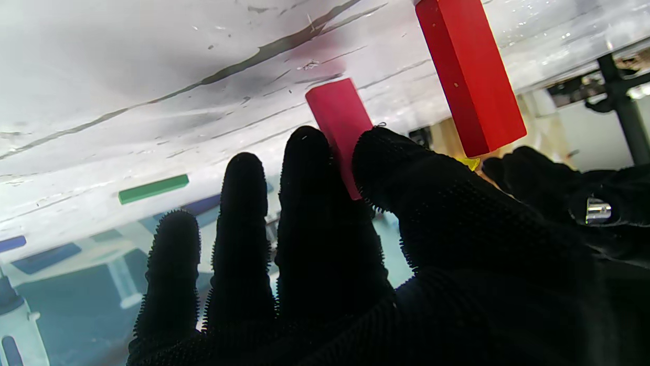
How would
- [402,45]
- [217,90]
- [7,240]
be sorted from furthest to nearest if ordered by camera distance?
[7,240], [402,45], [217,90]

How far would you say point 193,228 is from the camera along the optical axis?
12.6cm

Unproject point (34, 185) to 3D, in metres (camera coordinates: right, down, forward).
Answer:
(-0.111, 0.001, 0.105)

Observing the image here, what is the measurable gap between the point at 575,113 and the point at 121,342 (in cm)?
315.3

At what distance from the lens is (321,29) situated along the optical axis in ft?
0.235

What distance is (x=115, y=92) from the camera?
6.4 cm

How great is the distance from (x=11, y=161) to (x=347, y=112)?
102mm

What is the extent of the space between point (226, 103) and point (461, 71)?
0.236ft

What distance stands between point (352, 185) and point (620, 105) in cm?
112.9

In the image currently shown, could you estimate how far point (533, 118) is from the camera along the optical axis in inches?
73.21

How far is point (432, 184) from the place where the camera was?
68mm

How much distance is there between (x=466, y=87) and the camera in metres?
0.074

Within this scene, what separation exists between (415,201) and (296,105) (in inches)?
3.27

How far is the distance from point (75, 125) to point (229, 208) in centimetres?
5.6

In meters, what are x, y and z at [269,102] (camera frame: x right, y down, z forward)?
(-0.022, -0.032, 0.113)

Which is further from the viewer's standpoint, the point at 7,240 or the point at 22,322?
the point at 22,322

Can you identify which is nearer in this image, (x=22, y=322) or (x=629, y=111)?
(x=22, y=322)

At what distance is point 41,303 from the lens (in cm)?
46.5

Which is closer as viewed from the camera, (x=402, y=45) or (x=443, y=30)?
(x=443, y=30)

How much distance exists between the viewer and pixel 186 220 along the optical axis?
125mm

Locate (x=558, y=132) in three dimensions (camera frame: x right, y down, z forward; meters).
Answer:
(1.680, -0.366, 2.098)

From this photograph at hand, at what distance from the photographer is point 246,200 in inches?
4.53

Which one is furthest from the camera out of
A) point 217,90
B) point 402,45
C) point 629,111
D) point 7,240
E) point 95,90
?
point 629,111
